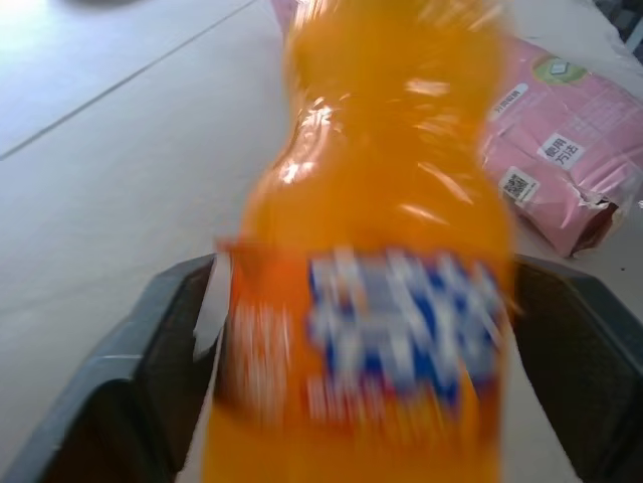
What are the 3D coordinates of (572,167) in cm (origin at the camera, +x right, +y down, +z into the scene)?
(11.1, -3.3, 17.3)

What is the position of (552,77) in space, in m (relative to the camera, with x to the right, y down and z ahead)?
(0.124, -0.089, 0.211)

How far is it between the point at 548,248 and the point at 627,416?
13.7cm

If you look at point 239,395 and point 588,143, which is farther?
point 588,143

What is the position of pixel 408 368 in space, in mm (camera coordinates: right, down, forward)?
(14, 20, 63)

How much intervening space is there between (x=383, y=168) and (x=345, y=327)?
33 millimetres

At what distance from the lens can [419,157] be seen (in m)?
0.082

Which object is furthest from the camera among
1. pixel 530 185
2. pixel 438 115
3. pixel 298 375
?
pixel 530 185

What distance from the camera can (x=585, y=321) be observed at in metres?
0.066

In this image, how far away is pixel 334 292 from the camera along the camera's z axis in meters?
0.064

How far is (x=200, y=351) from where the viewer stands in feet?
0.252

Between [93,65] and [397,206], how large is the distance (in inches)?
8.98

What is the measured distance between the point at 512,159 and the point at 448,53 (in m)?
0.113

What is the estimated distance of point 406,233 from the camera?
70 millimetres

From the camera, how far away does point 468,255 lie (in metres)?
0.070

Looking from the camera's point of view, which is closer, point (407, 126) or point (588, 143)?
point (407, 126)

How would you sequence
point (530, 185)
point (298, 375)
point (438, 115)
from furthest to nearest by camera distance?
1. point (530, 185)
2. point (438, 115)
3. point (298, 375)

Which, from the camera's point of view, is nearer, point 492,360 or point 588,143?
point 492,360

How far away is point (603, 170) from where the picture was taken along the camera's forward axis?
17.2 centimetres

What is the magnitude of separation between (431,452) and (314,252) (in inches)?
1.54

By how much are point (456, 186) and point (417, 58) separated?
0.107 feet

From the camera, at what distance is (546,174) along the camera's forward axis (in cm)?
17.5

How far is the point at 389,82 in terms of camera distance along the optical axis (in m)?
0.088
